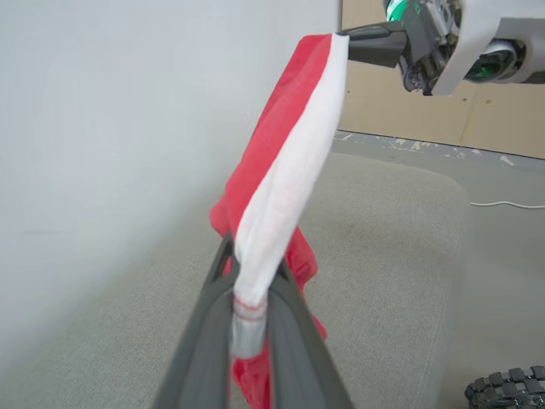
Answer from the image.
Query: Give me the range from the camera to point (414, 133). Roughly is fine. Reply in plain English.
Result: Point (414, 133) is at a depth of 58 inches.
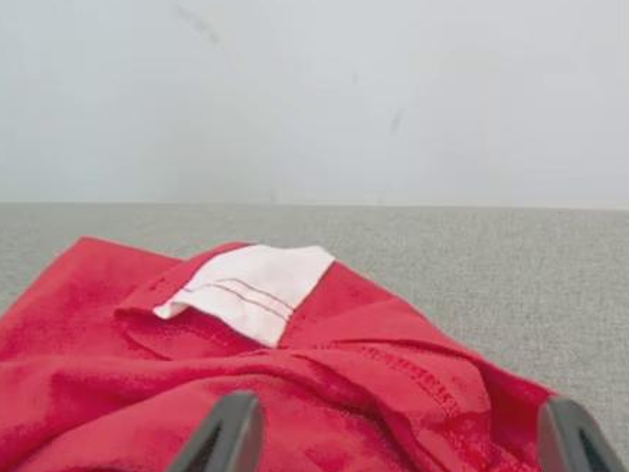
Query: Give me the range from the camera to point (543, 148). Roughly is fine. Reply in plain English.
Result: Point (543, 148) is at a depth of 23 inches.
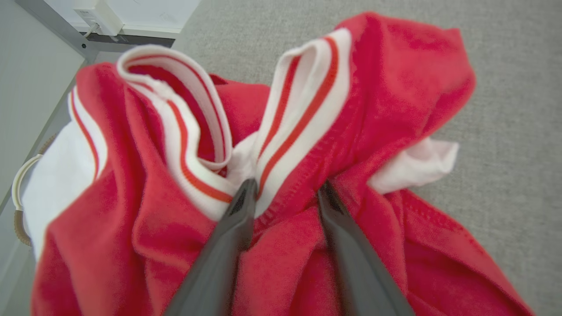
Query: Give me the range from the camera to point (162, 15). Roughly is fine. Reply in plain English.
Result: Point (162, 15) is at a depth of 25 inches.
